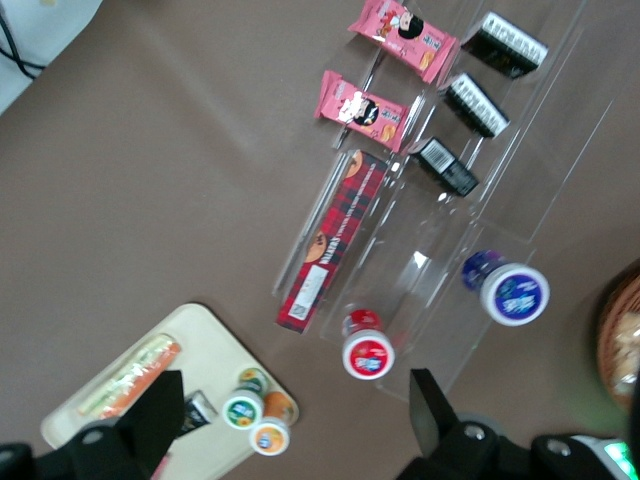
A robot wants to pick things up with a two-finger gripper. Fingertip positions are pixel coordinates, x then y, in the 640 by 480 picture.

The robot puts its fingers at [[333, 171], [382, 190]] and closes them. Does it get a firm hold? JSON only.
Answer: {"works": false, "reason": "off_balance"}

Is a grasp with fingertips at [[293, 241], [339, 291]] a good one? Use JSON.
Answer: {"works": true}

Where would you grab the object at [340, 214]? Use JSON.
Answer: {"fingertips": [[306, 231], [351, 252]]}

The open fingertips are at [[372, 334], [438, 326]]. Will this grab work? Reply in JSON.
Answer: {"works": false, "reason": "finger_hits_object"}

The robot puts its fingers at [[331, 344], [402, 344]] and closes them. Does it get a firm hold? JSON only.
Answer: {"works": true}

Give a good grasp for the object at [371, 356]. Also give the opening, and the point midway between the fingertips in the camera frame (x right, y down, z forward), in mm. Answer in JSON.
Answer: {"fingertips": [[334, 350], [399, 340]], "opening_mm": 79, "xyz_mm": [51, 125, 458]}

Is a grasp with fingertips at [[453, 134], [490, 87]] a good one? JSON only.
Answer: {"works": true}

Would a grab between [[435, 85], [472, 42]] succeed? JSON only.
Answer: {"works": false, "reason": "finger_hits_object"}

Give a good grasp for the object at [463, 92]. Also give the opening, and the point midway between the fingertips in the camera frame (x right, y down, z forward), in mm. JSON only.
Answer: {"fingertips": [[448, 130], [492, 86]], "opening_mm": 66, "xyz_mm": [162, -147, 426]}

